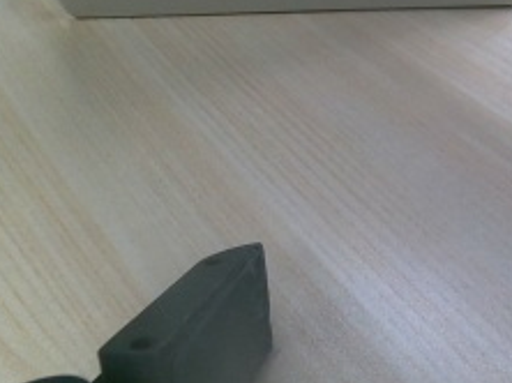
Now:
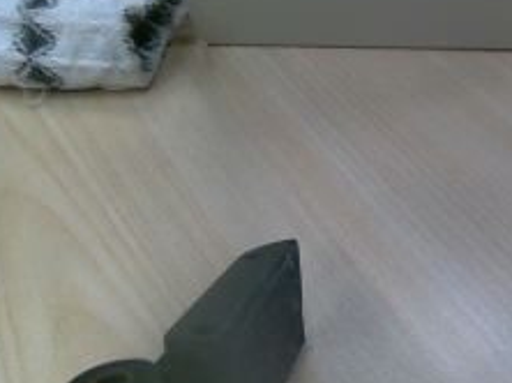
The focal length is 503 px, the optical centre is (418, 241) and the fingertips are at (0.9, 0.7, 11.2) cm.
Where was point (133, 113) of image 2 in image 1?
out of view
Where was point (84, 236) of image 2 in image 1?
out of view
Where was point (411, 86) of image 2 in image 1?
[278, 48]
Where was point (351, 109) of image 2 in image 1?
[217, 73]
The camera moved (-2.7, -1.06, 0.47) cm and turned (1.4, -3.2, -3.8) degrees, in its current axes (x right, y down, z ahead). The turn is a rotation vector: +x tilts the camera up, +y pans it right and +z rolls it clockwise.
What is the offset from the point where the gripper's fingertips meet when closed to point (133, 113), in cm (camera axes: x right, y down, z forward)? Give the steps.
Same point in image 1: out of view, so can't triangulate
Depth ≈ 14.1 cm
Right of the camera = (x - centre x) × depth / focal length = (133 - 418) × 14.1 / 503 = -8.0 cm
Down from the camera = (y - centre y) × depth / focal length = (113 - 241) × 14.1 / 503 = -3.6 cm
Offset = (right, down, depth) - fingertips = (-8.0, -3.6, 14.1) - (0.9, 0.7, 11.2) = (-8.9, -4.3, 2.9) cm
If I closed now, would that point be between the fingertips? no
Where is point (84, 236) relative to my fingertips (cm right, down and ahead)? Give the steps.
Same point in image 1: out of view, so can't triangulate
Depth ≈ 12.1 cm
Right of the camera = (x - centre x) × depth / focal length = (84 - 418) × 12.1 / 503 = -8.0 cm
Down from the camera = (y - centre y) × depth / focal length = (236 - 241) × 12.1 / 503 = -0.1 cm
Offset = (right, down, depth) - fingertips = (-8.0, -0.1, 12.1) - (0.9, 0.7, 11.2) = (-8.9, -0.8, 0.9) cm
If I closed now, would that point be between the fingertips? no
